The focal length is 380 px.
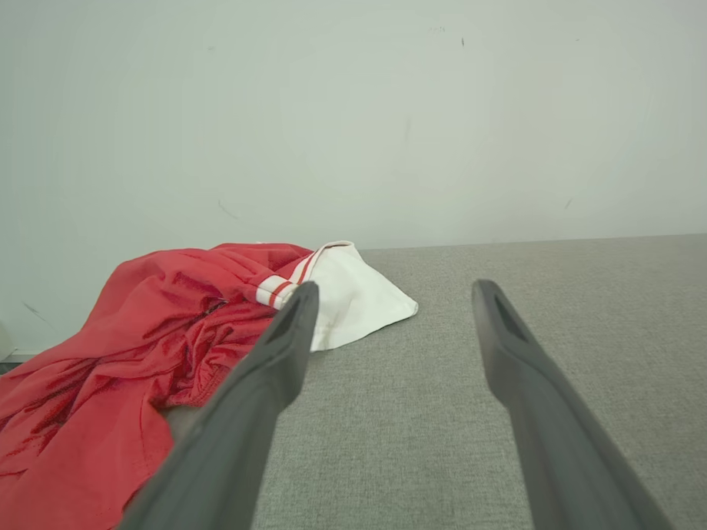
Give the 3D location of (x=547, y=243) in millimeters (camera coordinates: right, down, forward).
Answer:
(245, -28, 447)

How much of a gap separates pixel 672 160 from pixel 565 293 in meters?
0.441

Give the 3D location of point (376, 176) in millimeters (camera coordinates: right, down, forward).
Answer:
(39, -146, 618)

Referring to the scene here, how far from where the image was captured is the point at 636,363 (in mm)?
242

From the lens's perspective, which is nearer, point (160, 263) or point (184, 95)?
point (160, 263)

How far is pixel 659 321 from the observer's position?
27.6 centimetres

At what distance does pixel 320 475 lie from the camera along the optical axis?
212mm

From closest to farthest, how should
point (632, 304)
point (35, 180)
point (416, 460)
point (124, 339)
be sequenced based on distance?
point (416, 460), point (124, 339), point (632, 304), point (35, 180)

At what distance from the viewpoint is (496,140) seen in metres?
0.574

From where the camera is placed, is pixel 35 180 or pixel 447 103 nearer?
pixel 447 103

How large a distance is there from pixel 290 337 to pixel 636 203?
71.8 cm

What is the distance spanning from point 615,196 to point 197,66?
2.291ft

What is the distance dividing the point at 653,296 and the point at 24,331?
3.642 feet

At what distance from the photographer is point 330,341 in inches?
11.99

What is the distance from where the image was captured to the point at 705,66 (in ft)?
1.621

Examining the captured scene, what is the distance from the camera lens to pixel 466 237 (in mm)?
643

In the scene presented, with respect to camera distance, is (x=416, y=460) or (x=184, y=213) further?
(x=184, y=213)

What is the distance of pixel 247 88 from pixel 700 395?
0.645m

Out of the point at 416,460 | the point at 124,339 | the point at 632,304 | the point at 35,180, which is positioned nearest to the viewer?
the point at 416,460

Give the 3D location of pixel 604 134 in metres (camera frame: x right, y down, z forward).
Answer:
(0.395, -0.207, 0.551)

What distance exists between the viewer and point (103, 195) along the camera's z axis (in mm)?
681

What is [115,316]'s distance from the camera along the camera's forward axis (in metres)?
0.286

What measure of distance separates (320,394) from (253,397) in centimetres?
20.4
